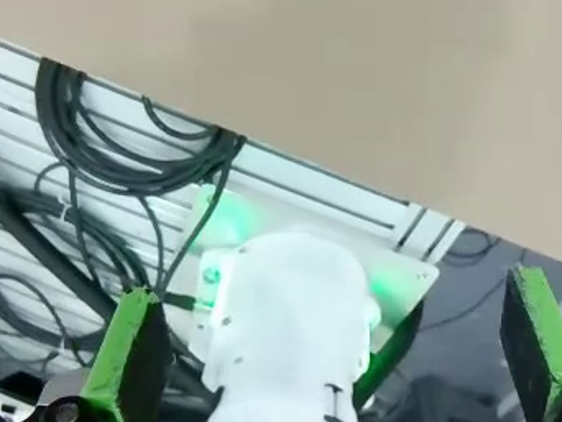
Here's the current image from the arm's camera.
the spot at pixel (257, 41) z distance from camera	0.30 m
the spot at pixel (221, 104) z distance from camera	0.32 m
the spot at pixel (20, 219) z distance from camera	0.55 m
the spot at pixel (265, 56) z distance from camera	0.30 m
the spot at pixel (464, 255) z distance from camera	1.53 m
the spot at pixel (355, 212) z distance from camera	0.54 m
